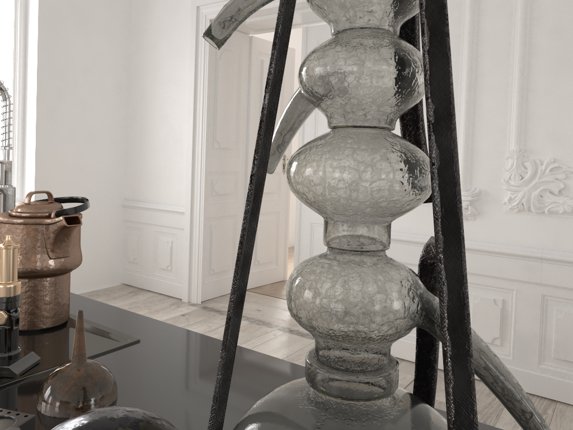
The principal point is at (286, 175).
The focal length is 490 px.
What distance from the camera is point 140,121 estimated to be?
4.67m

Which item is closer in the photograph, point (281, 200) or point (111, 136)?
point (111, 136)

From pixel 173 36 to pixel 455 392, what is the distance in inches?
177

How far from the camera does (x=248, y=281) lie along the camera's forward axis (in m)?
4.75

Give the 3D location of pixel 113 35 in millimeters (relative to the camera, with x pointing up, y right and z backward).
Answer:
(1302, -1613, -4606)

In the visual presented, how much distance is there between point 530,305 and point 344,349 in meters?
2.82

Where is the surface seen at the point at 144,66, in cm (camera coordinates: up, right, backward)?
(102, -133, -463)

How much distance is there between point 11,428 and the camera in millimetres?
547

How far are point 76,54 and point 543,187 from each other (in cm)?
378

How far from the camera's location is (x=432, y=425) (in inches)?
13.6

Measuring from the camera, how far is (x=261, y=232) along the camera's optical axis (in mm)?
4845

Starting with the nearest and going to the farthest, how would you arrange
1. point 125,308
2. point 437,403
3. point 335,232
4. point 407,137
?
point 335,232 → point 407,137 → point 437,403 → point 125,308

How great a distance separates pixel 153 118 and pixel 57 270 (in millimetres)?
3711

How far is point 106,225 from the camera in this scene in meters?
4.64

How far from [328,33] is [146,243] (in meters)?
2.50

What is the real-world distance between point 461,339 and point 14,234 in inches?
37.1

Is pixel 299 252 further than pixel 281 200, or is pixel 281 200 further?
pixel 281 200

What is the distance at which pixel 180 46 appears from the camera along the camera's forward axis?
4.35 metres

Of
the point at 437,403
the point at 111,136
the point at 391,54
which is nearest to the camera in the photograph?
the point at 391,54

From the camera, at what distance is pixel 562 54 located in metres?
2.67

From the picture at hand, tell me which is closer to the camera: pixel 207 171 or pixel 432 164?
pixel 432 164

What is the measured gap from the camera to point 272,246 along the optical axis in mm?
4978

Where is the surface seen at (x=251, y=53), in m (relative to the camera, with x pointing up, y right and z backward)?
(1.14, -0.33, -4.65)
